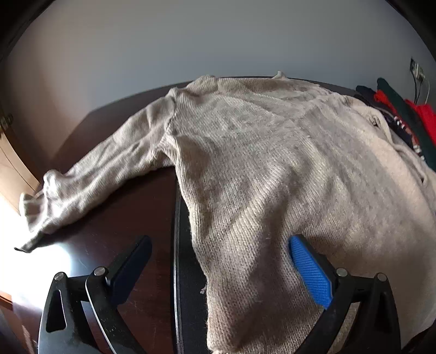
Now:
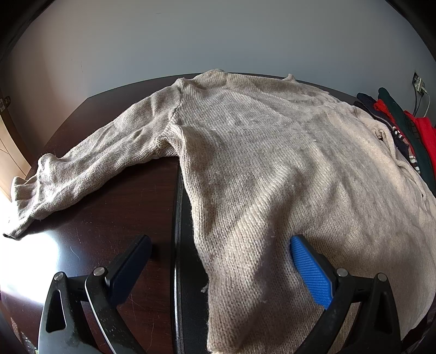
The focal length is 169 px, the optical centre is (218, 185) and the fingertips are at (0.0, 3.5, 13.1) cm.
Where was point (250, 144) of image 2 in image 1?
[244, 147]
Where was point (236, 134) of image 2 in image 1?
[230, 138]
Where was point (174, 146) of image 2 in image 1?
[170, 156]
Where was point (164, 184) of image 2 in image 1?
[162, 195]
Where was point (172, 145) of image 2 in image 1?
[168, 156]
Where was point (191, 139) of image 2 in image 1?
[185, 148]
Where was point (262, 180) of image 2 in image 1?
[256, 182]
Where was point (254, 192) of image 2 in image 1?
[249, 195]
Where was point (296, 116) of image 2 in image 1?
[289, 114]
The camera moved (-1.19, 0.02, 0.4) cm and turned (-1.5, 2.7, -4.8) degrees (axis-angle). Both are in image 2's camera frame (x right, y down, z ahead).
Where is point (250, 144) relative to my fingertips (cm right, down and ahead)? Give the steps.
In image 1: (244, 147)
Lens distortion: small
Corrected for the turn = (244, 147) rotated by (1.5, -2.7, 4.8) degrees = (239, 145)
Disparity in x = 239 - 250 = -11 px
Pixels from centre = 239 - 218 = 21 px
Depth = (focal length * move right - pixels from centre * move ahead) / disparity = (169 * (-1.19) - 21 * 0.4) / (-11) = (-201.11 - 8.4) / (-11) = -209.51 / (-11) = 19.0 cm
Right of the camera ~ 3.7 cm
Down from the camera ~ -4.8 cm
From the fingertips = (right, down, depth) - fingertips = (3.7, -4.8, 19.0) - (0.0, 3.5, 13.1) = (3.7, -8.3, 5.9) cm
Between the fingers? no
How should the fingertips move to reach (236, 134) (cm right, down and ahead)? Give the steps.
In image 1: (230, 138)
Lens distortion: small
Corrected for the turn = (230, 138) rotated by (1.5, -2.7, 4.8) degrees = (226, 134)
Disparity in x = 226 - 236 = -10 px
Pixels from centre = 226 - 218 = 8 px
Depth = (focal length * move right - pixels from centre * move ahead) / disparity = (169 * (-1.19) - 8 * 0.4) / (-10) = (-201.11 - 3.2) / (-10) = -204.31 / (-10) = 20.4 cm
Right of the camera ~ 2.3 cm
Down from the camera ~ -6.5 cm
From the fingertips = (right, down, depth) - fingertips = (2.3, -6.5, 20.4) - (0.0, 3.5, 13.1) = (2.3, -10.0, 7.3) cm
Between the fingers? no
